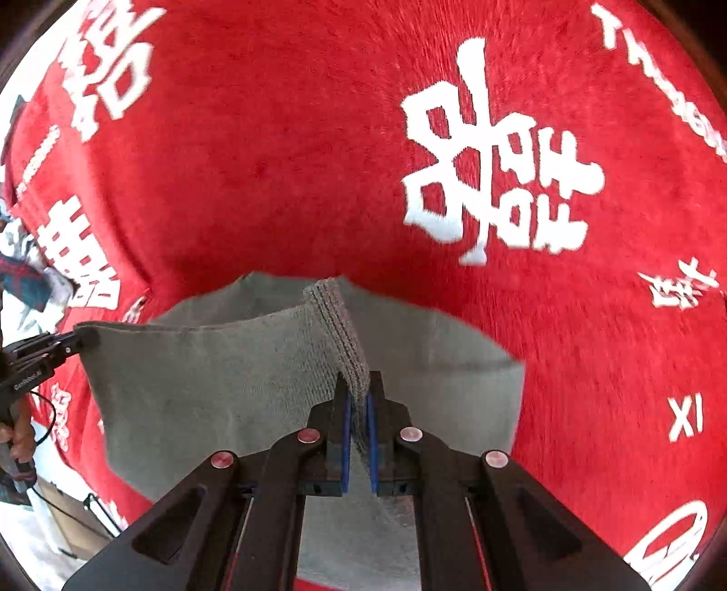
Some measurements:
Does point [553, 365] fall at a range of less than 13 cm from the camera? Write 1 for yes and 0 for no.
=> 0
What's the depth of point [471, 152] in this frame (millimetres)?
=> 169 mm
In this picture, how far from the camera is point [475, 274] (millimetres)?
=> 255 mm
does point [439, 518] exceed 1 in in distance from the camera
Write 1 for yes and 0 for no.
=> 1
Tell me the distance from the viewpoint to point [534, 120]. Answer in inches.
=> 5.4 in
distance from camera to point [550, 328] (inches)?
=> 9.8 in
